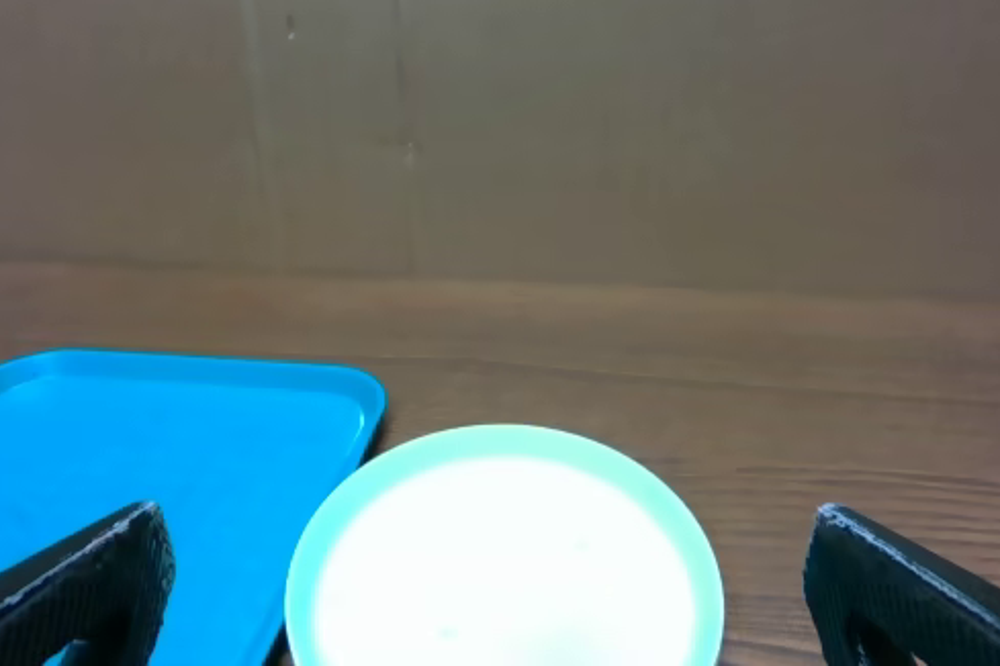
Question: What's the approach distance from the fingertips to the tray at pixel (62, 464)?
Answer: 0.247 meters in the pointing direction.

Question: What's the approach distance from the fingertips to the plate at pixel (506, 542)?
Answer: 0.172 meters in the pointing direction.

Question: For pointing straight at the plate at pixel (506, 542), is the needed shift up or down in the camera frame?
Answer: Shift down, then it points at the plate at pixel (506, 542).

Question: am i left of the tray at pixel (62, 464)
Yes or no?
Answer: No

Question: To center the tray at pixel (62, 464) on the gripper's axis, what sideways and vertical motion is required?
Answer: Aligning the claw with the tray at pixel (62, 464) in the gripper's own frame takes 0.258 meters left and 0.188 meters down.

